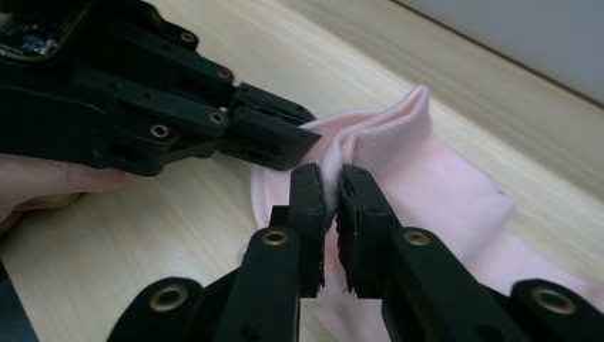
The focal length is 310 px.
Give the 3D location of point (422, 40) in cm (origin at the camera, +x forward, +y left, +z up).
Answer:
(17.5, -6.9, 7.4)

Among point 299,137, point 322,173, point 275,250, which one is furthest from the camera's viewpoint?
point 299,137

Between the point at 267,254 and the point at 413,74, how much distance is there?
142 millimetres

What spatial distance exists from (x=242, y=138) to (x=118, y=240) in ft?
0.279

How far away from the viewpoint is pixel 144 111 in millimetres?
102

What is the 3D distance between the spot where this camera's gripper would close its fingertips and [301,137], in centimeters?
2.9

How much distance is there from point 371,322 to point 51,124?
0.118 metres

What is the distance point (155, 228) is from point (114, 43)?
0.085 metres

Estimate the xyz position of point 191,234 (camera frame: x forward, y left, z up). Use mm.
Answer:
(148, 53, -30)

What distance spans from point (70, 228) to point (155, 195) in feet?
0.153

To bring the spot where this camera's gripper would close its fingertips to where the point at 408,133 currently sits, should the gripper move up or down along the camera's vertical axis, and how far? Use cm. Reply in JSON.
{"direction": "up", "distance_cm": 2.2}

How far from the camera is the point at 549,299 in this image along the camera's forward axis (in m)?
0.053

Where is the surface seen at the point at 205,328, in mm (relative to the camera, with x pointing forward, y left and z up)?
(54, 17, -28)

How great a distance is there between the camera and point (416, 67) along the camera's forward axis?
16.8 centimetres

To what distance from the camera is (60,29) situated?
94mm

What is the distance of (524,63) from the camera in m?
0.156

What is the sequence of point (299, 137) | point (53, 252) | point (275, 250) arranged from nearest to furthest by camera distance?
1. point (275, 250)
2. point (299, 137)
3. point (53, 252)

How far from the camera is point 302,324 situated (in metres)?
0.122

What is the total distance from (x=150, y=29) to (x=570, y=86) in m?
0.191

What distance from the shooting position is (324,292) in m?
0.115

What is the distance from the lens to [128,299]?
0.139 metres

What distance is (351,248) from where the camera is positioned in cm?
7.7

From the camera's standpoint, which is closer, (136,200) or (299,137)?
(299,137)

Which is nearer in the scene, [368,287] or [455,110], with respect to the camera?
[368,287]

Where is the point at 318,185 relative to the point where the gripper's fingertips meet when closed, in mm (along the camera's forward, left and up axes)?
(-26, 4, 2)

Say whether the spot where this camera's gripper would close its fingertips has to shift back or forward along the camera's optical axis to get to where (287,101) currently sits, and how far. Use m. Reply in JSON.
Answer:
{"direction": "forward", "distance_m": 0.026}

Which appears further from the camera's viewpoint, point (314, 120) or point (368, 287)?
point (314, 120)
